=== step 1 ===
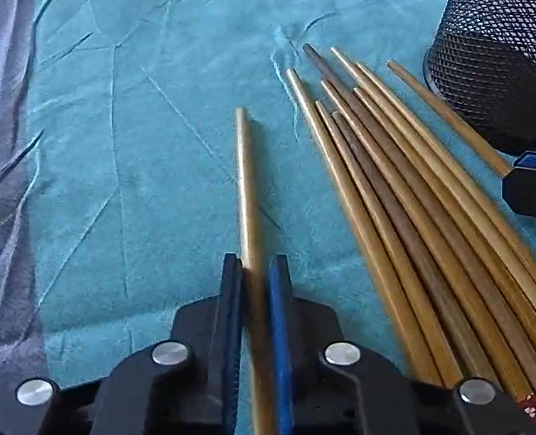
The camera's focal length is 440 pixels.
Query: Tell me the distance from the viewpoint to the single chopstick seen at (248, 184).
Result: 14.4 centimeters
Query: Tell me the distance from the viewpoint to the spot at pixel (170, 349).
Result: 8.3 centimeters
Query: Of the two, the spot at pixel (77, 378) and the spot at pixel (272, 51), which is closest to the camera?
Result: the spot at pixel (77, 378)
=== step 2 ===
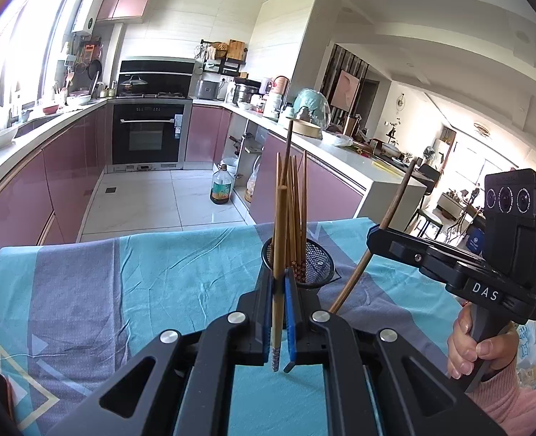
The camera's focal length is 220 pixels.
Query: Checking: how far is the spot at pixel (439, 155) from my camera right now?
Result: 449.3 centimeters
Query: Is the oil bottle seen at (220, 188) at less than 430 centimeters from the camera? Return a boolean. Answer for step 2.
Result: true
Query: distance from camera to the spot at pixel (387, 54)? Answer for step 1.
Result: 19.4 centimeters
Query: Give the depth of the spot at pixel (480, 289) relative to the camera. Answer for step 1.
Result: 12.9 centimeters
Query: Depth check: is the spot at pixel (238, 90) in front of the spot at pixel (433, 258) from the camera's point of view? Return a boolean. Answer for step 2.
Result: false
